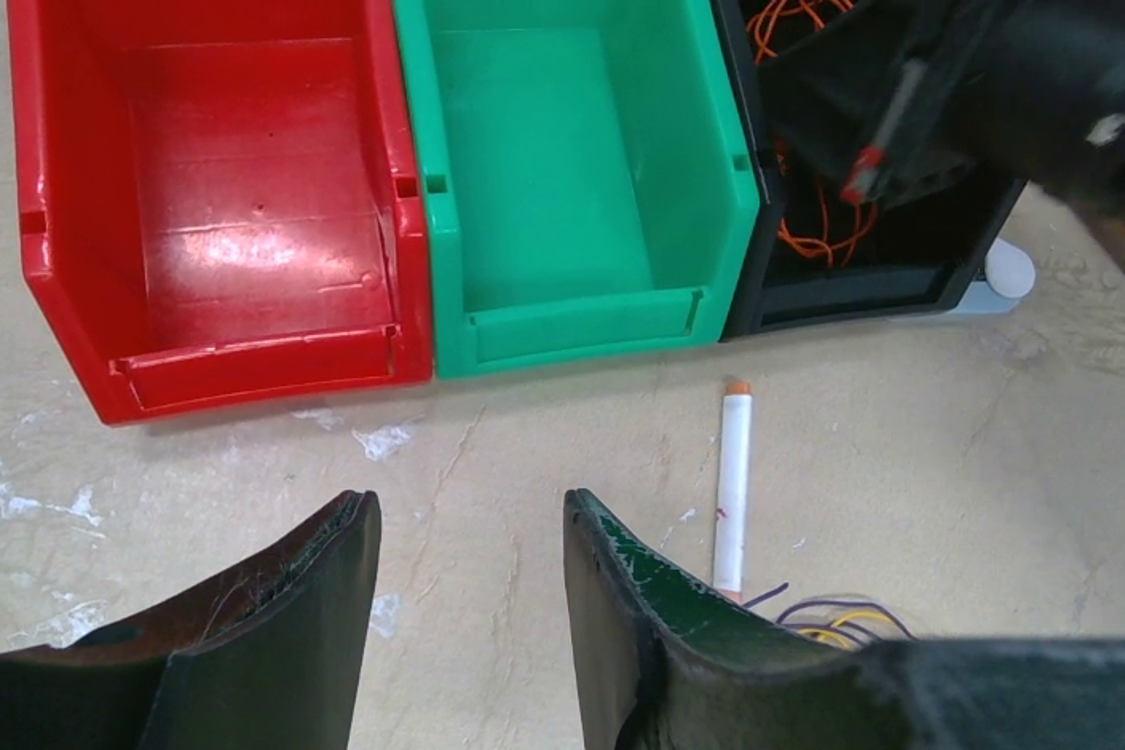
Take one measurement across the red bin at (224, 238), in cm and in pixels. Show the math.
Physical size ≈ 12.0 cm
Opposite edges: (20, 214), (417, 192)
Size in the image = √((417 − 20)² + (214 − 192)²) = 398 px
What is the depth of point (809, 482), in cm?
31.9
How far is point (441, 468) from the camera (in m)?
0.291
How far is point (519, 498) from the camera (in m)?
0.294
